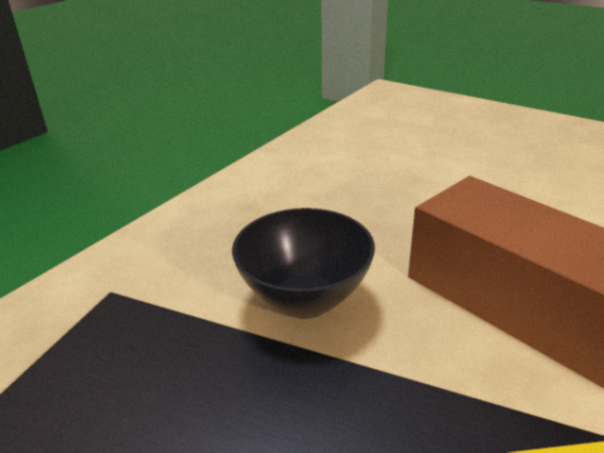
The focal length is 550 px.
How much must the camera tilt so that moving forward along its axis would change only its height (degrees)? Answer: 57 deg
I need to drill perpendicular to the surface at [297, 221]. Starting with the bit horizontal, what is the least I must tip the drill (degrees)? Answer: 19 deg
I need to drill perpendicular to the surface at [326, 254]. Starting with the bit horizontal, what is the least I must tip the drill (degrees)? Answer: 34 deg
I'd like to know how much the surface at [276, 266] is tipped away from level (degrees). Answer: 53 deg
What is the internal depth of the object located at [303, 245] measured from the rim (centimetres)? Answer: 4.5 cm
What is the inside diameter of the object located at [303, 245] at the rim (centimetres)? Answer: 9.4 cm
